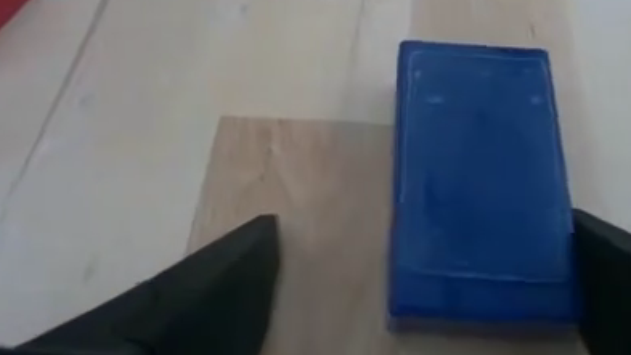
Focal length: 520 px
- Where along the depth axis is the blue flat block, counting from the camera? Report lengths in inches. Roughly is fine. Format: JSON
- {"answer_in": 4}
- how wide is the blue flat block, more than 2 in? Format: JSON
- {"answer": false}
